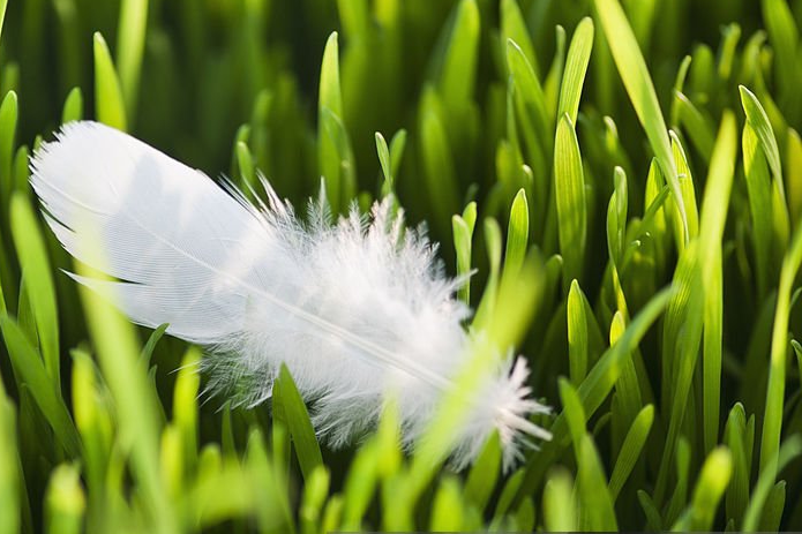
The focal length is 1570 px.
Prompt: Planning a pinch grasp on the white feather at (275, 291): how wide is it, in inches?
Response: About 1.1 inches

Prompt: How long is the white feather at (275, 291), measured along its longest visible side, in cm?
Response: About 8.5 centimetres

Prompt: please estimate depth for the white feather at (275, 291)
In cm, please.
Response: About 23.0 centimetres

